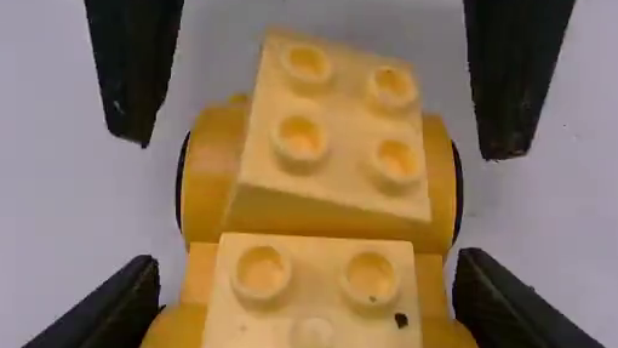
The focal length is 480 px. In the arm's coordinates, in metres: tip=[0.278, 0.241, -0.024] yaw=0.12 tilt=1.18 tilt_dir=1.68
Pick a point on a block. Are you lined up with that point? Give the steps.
Block: at (310, 313)
Going straight down, the gripper lands at: (311, 280)
Offset right in the picture ≈ -0.001 m
Offset up in the picture ≈ -0.013 m
Picture right, in the arm's axes = (cos(yaw), sin(yaw)) = (cos(0.12), sin(0.12)) = (0.993, 0.120)
Picture up, in the arm's axes = (-sin(yaw), cos(yaw)) = (-0.120, 0.993)
Move = offset right × picture right + offset up × picture up = -0.001 × (0.993, 0.120) + (-0.013) × (-0.120, 0.993) = (0.001, -0.013) m
Target = tip + move = (0.278, 0.241) + (0.001, -0.013) = (0.279, 0.228) m
Distance to move = √(0.001² + (-0.013)²) = 0.013 m
Lined up (within 0.02 m)? 0.013 < 0.02, so yes
